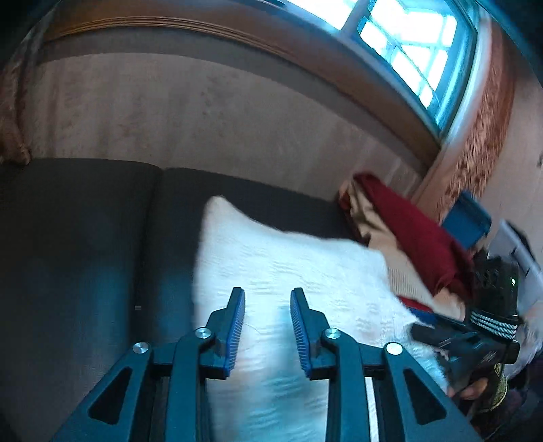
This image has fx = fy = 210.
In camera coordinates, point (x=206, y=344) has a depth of seven centimetres.
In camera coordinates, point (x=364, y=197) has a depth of forty-seven centimetres.
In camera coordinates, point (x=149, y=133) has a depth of thirty-four centimetres.
